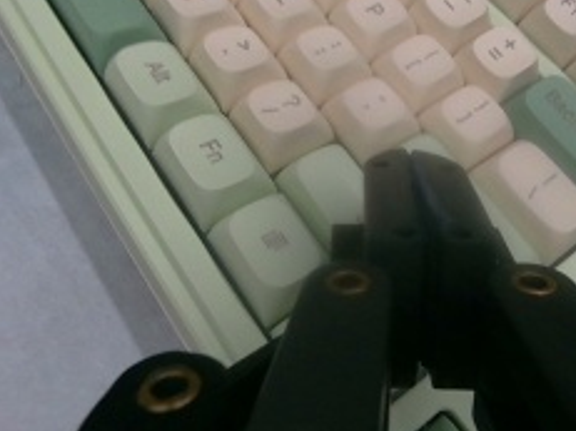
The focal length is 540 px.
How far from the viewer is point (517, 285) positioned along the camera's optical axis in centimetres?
6.9

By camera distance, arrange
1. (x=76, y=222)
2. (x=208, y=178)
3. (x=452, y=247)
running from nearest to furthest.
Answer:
1. (x=452, y=247)
2. (x=208, y=178)
3. (x=76, y=222)

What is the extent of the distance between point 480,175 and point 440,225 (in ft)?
0.15

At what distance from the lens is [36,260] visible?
0.427ft

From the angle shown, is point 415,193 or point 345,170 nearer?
point 415,193

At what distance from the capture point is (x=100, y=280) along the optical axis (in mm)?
129

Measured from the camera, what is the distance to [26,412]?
0.12 m

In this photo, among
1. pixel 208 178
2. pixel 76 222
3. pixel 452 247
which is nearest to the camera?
pixel 452 247

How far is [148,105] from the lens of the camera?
11.8 cm

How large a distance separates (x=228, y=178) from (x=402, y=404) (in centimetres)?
5.4

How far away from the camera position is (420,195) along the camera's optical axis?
8.5 centimetres

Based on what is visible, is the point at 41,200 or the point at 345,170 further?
the point at 41,200

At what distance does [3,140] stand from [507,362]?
5.10 inches

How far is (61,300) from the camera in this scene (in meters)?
0.13

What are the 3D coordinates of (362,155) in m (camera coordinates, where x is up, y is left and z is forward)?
(0.013, -0.017, 0.119)

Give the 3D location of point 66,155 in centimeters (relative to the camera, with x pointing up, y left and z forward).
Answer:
(1.5, 5.4, 14.3)

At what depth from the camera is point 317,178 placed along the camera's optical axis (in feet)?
0.37

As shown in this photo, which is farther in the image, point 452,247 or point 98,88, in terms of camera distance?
point 98,88

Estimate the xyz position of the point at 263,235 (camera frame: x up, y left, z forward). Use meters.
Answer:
(-0.004, 0.004, 0.106)

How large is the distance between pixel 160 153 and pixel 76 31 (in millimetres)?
41

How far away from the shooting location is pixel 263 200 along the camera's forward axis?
109mm

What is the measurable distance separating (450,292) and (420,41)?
0.259ft

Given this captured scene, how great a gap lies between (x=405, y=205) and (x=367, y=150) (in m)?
0.04
